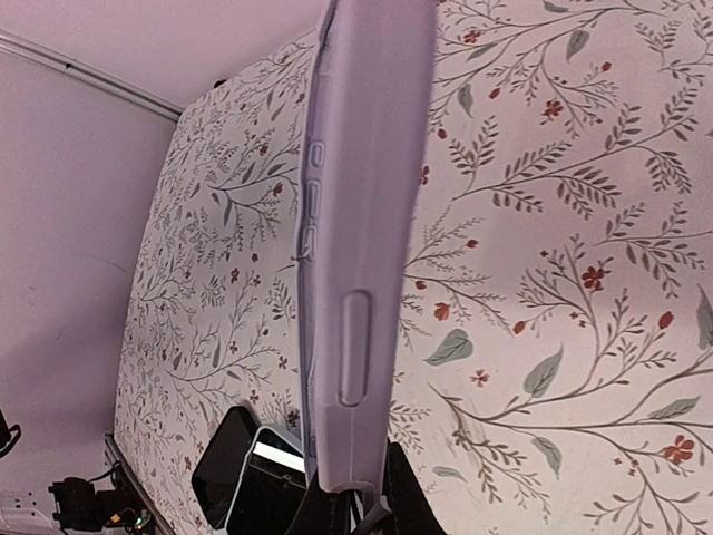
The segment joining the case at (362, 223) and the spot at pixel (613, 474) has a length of 20.1 cm.
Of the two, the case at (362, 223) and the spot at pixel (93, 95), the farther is the spot at pixel (93, 95).
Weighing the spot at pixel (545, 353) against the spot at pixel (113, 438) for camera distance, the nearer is the spot at pixel (545, 353).
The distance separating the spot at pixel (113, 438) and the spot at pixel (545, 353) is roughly 83.0 cm.
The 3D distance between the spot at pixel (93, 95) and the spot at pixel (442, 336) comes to 81.1 cm.
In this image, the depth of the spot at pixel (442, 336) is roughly 23.2 cm.
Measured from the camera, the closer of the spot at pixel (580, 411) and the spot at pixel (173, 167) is the spot at pixel (580, 411).
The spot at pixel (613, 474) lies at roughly 14.6 cm from the camera.
